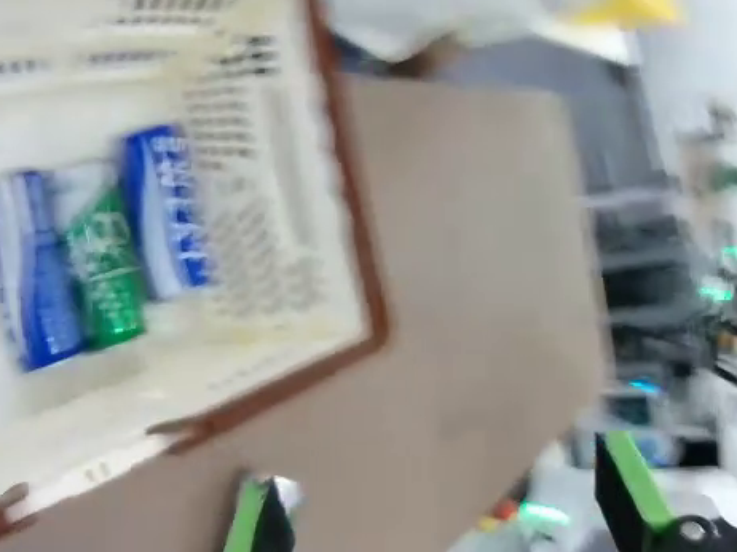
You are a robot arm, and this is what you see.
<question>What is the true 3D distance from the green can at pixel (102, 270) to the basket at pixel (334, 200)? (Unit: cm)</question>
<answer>17.2</answer>
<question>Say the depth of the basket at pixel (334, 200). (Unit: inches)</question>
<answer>13.5</answer>
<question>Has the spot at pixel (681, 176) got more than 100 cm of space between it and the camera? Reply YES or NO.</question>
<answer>YES.</answer>
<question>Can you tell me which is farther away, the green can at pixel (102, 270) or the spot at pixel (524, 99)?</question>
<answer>spot at pixel (524, 99)</answer>
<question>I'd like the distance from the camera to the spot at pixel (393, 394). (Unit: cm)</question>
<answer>64.2</answer>
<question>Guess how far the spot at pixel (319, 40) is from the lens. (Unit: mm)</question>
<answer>336</answer>
